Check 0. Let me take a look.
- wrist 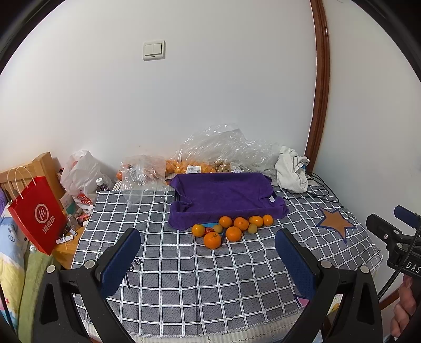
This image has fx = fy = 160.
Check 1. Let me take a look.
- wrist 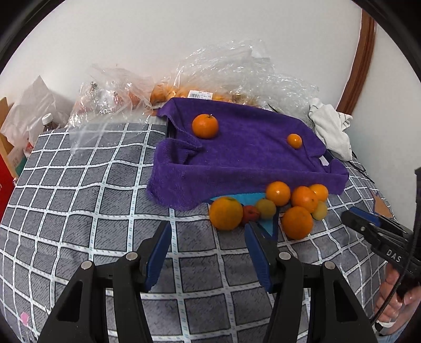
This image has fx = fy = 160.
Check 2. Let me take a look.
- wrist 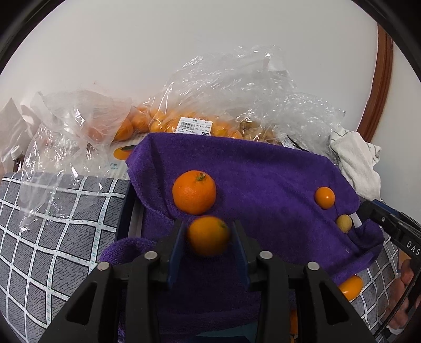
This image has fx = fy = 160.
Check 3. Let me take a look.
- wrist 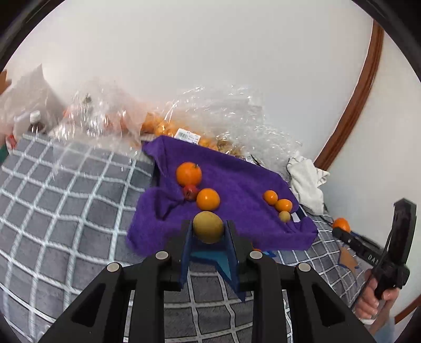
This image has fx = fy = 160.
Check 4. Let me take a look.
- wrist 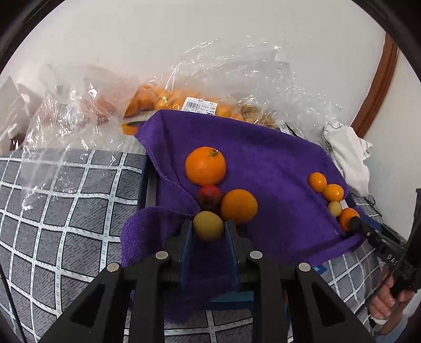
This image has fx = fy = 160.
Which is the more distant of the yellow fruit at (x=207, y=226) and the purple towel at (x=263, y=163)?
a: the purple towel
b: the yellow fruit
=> a
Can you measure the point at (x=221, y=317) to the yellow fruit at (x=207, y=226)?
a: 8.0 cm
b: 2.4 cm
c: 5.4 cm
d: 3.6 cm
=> a
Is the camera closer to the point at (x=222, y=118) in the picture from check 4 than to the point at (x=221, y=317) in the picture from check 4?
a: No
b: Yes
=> a
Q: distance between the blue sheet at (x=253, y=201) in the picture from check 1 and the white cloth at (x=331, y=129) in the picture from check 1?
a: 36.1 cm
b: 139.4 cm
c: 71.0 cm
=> a
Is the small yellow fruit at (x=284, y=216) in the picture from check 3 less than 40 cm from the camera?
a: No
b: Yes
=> b
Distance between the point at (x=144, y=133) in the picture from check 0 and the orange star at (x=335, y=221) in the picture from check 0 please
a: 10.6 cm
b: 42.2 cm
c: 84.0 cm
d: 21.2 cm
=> c
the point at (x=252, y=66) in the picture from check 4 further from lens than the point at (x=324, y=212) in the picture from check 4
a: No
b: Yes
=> b
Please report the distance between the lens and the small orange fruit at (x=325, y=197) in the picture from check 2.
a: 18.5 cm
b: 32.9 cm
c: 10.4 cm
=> a
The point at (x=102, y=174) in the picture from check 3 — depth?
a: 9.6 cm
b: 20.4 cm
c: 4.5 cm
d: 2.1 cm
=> b
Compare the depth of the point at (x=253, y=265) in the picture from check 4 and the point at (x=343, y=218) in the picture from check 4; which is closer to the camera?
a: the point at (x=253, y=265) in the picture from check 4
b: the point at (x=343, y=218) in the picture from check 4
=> a
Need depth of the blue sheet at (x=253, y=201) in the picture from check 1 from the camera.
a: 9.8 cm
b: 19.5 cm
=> b
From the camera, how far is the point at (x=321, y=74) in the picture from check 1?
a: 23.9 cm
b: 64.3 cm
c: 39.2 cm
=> c
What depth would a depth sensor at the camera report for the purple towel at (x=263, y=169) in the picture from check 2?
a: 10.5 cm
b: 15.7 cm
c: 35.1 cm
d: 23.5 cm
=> d
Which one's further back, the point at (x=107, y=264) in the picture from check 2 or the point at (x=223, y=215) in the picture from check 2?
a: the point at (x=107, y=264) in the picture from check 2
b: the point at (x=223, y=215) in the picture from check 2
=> b
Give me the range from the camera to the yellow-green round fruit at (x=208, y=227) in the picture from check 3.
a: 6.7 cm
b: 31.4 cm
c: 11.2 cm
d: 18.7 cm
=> c
